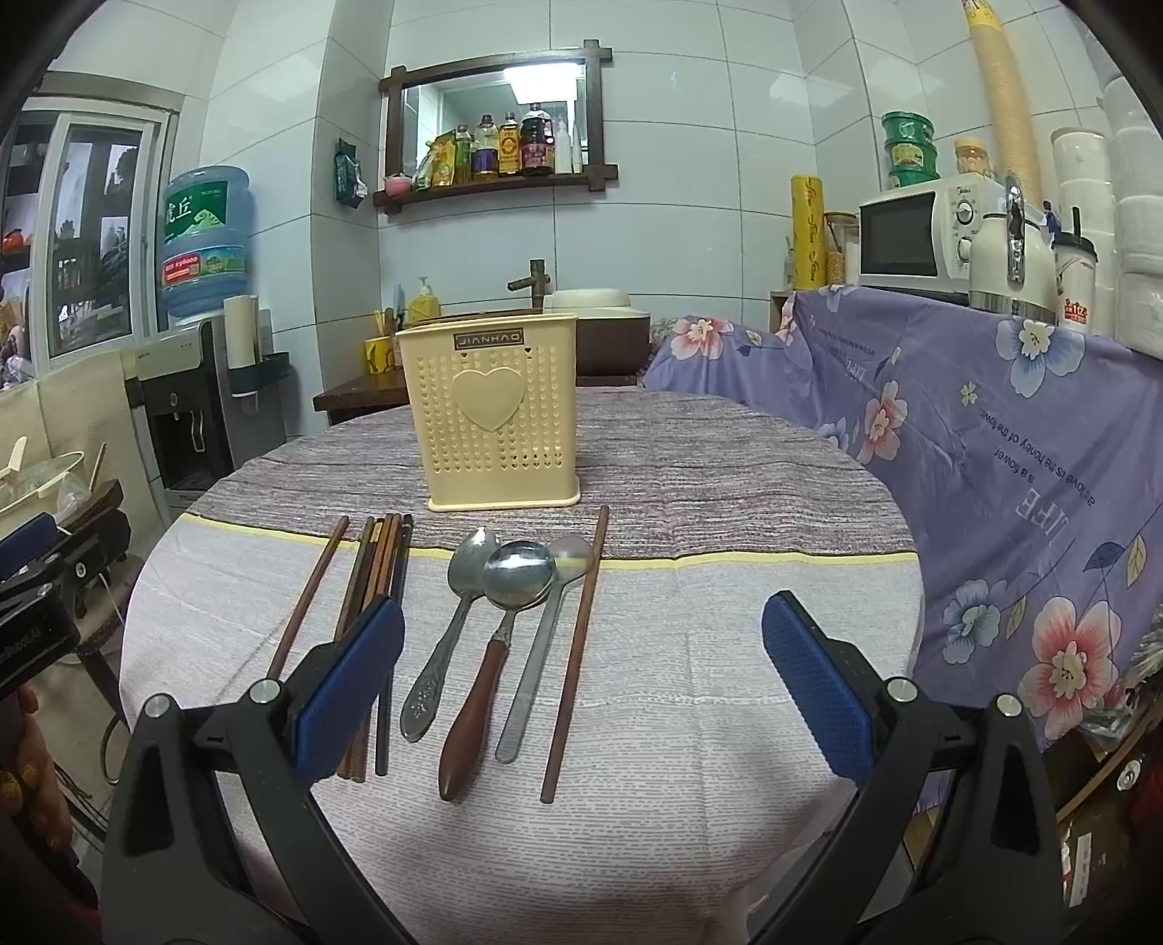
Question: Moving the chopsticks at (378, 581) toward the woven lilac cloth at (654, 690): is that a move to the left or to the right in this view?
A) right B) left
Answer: A)

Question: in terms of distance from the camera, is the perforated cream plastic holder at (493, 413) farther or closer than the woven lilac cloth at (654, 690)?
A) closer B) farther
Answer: B)

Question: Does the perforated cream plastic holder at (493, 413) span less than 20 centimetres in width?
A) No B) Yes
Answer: B)

